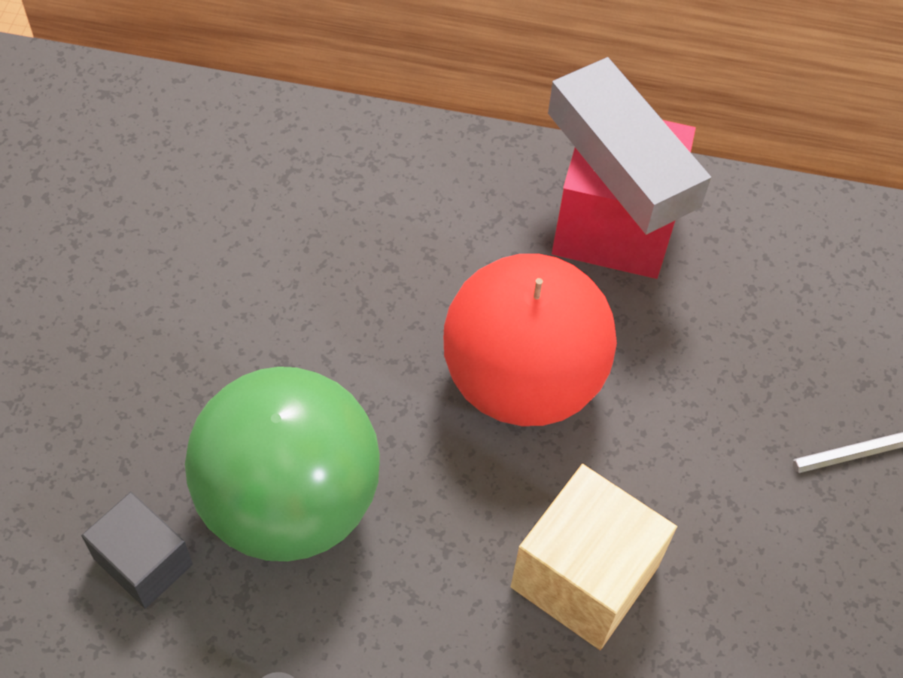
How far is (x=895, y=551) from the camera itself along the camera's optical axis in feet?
1.62

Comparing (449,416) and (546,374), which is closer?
(546,374)

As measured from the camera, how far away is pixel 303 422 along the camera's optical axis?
0.44 meters

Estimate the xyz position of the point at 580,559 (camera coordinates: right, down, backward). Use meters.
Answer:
(0.044, 0.075, -0.446)

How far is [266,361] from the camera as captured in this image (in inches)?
20.74

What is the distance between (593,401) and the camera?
0.52 m

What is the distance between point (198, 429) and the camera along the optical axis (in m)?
0.45

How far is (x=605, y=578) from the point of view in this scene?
44.3 cm

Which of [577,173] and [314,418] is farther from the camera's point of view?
[577,173]

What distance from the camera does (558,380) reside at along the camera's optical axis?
0.47m

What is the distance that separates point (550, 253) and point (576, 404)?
0.10 metres

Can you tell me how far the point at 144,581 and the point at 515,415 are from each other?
14.5cm

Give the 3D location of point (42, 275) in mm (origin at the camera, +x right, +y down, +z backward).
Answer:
(-170, -26, -544)

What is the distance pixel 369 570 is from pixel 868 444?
0.20 m

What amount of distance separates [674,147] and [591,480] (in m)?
0.14

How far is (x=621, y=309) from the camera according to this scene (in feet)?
1.79

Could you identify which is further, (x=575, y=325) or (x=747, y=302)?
(x=747, y=302)

